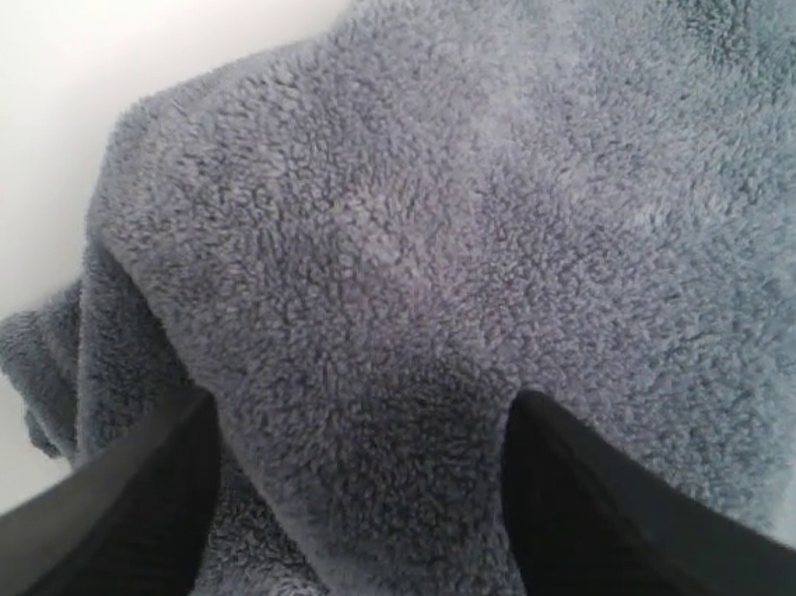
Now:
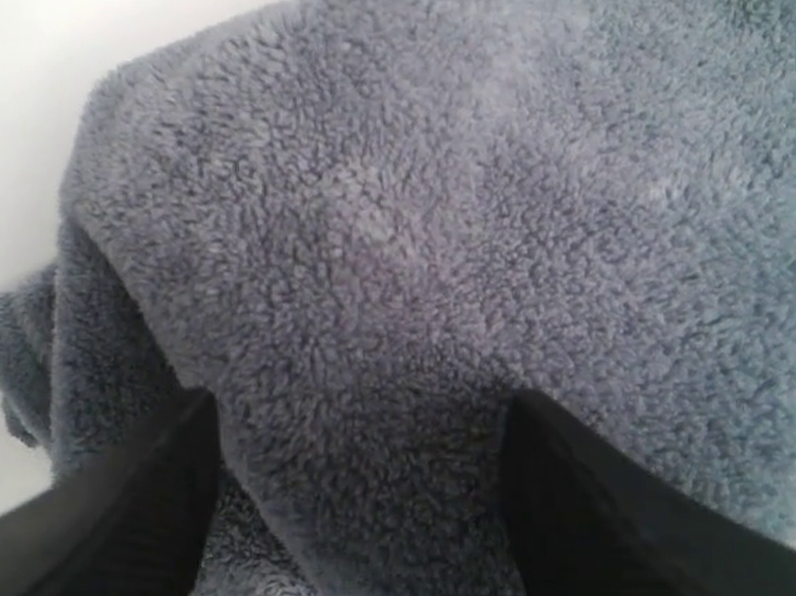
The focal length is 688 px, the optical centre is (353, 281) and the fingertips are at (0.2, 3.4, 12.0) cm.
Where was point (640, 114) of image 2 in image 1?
[626, 145]
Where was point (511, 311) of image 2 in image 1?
[508, 327]
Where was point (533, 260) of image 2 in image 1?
[528, 281]
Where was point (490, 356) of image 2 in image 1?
[489, 369]
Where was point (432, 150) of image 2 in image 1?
[435, 179]
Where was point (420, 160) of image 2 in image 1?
[423, 188]
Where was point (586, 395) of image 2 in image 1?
[578, 404]
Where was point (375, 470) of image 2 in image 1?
[383, 475]
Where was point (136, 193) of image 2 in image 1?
[161, 219]
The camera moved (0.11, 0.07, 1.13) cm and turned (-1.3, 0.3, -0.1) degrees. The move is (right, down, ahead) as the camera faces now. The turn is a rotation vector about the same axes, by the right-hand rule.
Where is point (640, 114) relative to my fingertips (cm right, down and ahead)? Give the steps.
In image 1: (626, 145)
Lens distortion: small, but the point shifts too little to triangulate reliably
Depth ≈ 14.3 cm
Right of the camera = (x − centre x) × depth / focal length = (640 − 353) × 14.3 / 688 = 6.0 cm
Down from the camera = (y − centre y) × depth / focal length = (114 − 281) × 14.3 / 688 = -3.5 cm
From the fingertips = (right, down, depth) − fingertips = (6.0, -3.5, 14.3) − (0.2, 3.4, 12.0) = (5.8, -6.9, 2.3) cm
Between the fingers? no
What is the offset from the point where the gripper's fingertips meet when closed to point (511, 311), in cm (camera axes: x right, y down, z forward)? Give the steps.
In image 1: (508, 327)
Lens distortion: small
Corrected for the turn = (508, 327) rotated by (1.3, -0.3, 0.1) degrees = (504, 312)
Disparity in x = 504 − 511 = -7 px, too small to triangulate
Depth ≈ 13.1 cm
Right of the camera = (x − centre x) × depth / focal length = (511 − 353) × 13.1 / 688 = 3.0 cm
Down from the camera = (y − centre y) × depth / focal length = (311 − 281) × 13.1 / 688 = 0.6 cm
From the fingertips = (right, down, depth) − fingertips = (3.0, 0.6, 13.1) − (0.2, 3.4, 12.0) = (2.8, -2.8, 1.1) cm
Between the fingers? no
